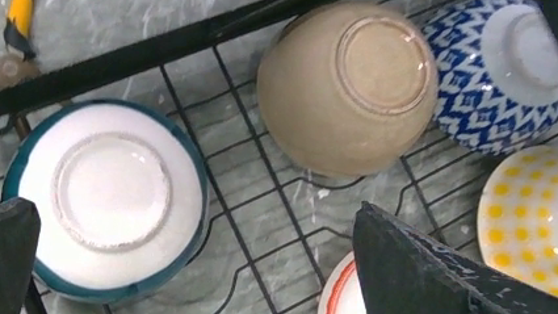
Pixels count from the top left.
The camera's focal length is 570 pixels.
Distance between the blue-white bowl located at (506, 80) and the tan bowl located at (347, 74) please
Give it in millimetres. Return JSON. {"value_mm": 116}
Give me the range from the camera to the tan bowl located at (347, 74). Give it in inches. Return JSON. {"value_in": 12.5}
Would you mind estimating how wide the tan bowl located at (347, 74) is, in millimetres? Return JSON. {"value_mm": 106}
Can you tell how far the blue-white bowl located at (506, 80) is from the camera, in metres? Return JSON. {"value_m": 0.356}
